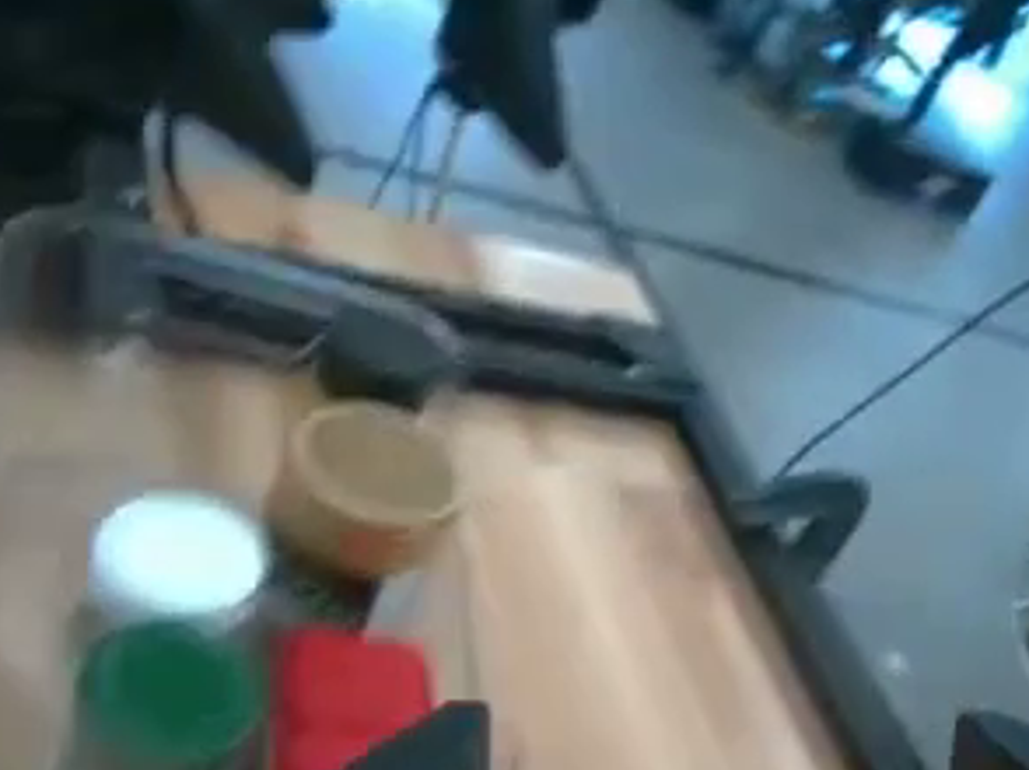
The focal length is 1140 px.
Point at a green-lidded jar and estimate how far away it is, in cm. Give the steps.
Position in the image: (169, 687)
Edges: (73, 706), (262, 717)
Apparent size = sqrt((262 - 73)^2 + (717 - 706)^2) = 189 px
Real size: about 4.4 cm
Distance from the camera = focal length * real size / apparent size = 1140 * 4.4 / 189 = 26.5 cm
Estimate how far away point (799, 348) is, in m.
3.02
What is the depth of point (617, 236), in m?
3.10
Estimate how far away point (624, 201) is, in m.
3.26
